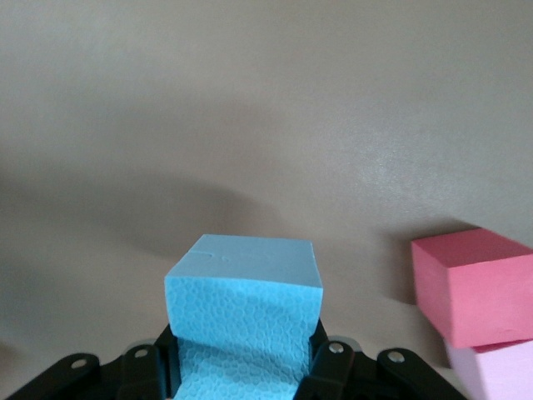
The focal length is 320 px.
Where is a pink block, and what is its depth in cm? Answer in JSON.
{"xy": [472, 274], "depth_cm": 20.5}
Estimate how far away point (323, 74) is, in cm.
24.1
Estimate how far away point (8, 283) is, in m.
0.28
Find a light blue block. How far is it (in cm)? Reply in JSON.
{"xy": [243, 295], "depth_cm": 12.2}
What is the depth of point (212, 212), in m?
0.26
